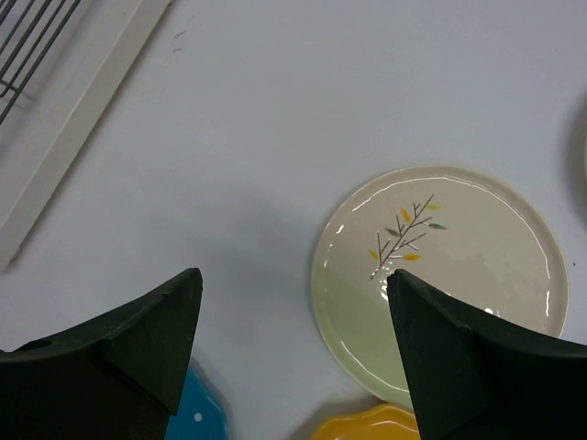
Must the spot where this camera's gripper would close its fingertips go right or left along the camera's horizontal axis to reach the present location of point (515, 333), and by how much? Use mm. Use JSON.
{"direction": "right", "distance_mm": 52}

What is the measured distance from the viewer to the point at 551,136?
31.9 centimetres

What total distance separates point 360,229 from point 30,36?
1.291 ft

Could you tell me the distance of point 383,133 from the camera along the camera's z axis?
33.8 cm

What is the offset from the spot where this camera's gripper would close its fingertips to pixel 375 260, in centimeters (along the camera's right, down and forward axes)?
(6.9, 1.0, 17.1)

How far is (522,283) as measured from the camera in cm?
30.2

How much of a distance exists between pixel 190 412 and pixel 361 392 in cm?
15.5

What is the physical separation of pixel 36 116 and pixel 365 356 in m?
0.400

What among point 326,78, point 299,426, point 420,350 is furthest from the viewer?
point 326,78

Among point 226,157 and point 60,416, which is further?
point 226,157

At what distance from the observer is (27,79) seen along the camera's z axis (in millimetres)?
360

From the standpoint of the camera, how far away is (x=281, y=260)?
13.22 inches

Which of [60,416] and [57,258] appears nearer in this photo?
[60,416]

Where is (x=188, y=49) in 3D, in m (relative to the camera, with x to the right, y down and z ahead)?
(-0.117, -0.183, 0.375)

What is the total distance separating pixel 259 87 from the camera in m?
0.360

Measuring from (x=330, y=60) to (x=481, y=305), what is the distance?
0.876ft

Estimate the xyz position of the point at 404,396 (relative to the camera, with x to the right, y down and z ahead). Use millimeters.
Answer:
(88, 144, 301)

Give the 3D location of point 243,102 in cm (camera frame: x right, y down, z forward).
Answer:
(-5.7, -12.2, 36.0)

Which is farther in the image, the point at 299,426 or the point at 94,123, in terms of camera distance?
the point at 94,123

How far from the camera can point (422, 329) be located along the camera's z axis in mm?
109

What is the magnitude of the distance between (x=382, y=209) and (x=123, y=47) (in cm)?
29.2

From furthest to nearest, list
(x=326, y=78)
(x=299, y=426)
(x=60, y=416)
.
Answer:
(x=326, y=78) → (x=299, y=426) → (x=60, y=416)

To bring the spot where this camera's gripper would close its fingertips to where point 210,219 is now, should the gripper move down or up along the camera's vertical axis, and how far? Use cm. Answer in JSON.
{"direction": "up", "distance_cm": 2.6}

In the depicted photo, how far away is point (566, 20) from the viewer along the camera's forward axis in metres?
0.330

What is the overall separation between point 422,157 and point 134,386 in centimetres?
30.5

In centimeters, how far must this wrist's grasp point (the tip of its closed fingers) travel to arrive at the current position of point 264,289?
19.2

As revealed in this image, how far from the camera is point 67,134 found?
34.0cm
